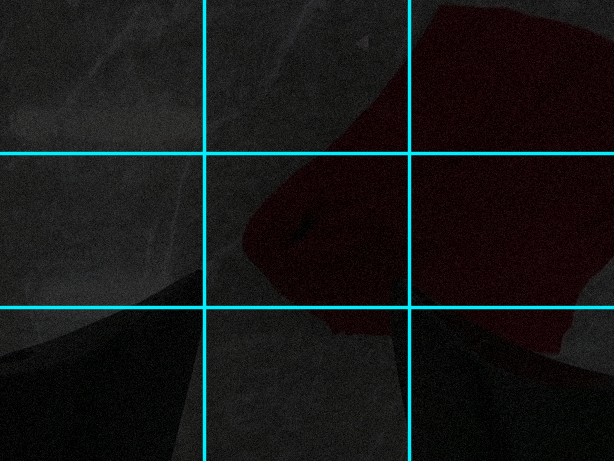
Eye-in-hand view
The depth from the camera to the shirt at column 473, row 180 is 23.6 cm.
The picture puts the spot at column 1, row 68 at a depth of 23.9 cm.
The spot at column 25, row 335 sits 26.6 cm from the camera.
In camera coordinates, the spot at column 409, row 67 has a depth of 28.2 cm.
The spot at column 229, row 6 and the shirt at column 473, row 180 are 18.2 cm apart.
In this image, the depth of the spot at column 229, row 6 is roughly 25.7 cm.
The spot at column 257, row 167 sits 27.7 cm from the camera.
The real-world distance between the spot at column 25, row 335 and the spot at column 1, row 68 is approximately 16.3 cm.
